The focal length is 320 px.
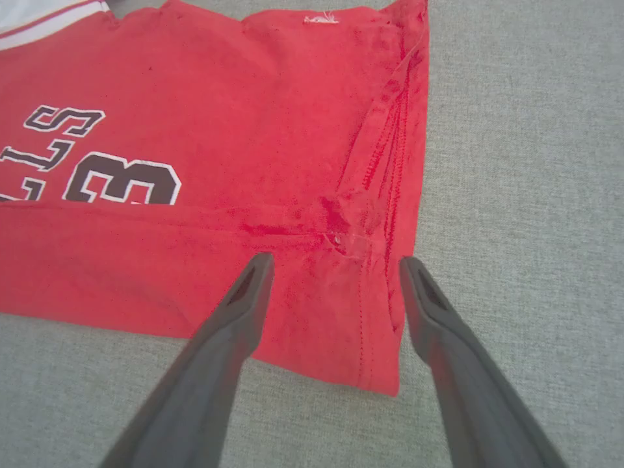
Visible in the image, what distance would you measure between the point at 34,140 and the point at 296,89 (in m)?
0.199

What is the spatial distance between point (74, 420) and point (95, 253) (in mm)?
91

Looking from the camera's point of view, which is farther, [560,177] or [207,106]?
[207,106]

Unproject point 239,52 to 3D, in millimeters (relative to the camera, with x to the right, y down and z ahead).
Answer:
(-51, -129, 229)

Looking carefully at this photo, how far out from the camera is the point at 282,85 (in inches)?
8.35

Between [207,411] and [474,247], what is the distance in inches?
5.70

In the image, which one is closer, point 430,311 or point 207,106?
point 430,311

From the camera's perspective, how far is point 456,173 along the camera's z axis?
176mm

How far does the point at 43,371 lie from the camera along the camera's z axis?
0.185 metres

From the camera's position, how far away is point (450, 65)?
0.204m

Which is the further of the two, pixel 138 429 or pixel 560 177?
pixel 560 177

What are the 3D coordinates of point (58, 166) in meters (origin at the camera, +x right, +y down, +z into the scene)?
(-0.175, -0.046, 0.224)

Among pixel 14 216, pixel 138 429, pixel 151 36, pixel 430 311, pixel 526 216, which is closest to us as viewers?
pixel 138 429

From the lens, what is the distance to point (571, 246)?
0.153 meters

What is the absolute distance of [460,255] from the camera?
160mm

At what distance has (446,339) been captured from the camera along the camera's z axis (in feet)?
0.244

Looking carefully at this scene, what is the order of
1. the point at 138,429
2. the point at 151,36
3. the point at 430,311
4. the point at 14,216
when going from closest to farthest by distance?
the point at 138,429, the point at 430,311, the point at 14,216, the point at 151,36

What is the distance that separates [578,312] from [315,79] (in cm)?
19.6

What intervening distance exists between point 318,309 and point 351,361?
2.7 cm

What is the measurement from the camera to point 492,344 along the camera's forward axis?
0.478 ft

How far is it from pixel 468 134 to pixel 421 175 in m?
0.040

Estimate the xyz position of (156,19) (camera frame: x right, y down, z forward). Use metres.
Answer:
(-0.126, -0.174, 0.260)

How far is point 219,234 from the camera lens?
178 mm
